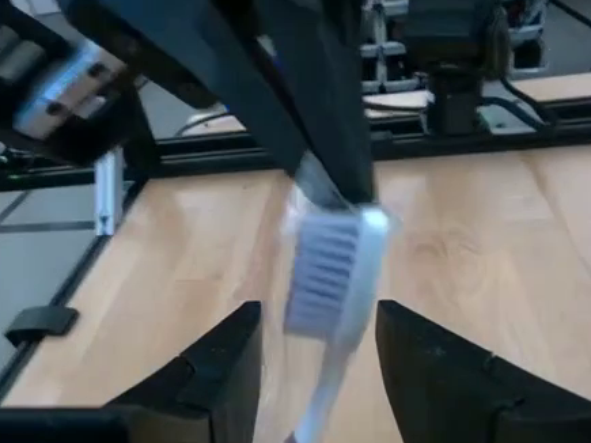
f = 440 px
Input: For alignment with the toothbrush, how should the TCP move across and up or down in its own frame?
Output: Right 2 millimetres; up 27 millimetres.
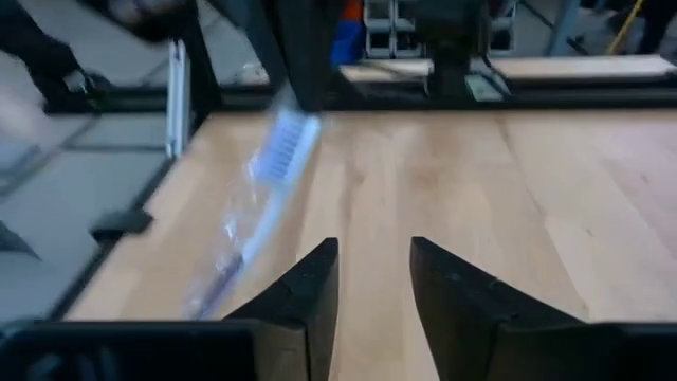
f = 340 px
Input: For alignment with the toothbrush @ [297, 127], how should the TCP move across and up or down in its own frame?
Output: Left 26 millimetres; up 33 millimetres.
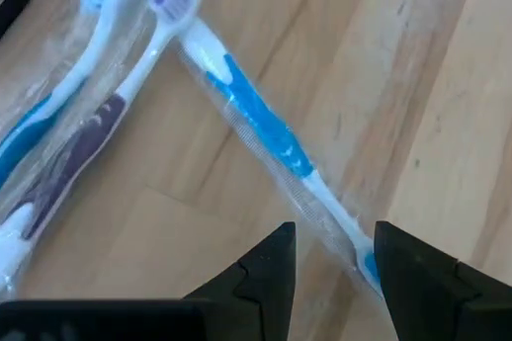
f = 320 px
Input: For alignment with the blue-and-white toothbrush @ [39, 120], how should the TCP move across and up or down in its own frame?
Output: Left 111 millimetres; up 35 millimetres.
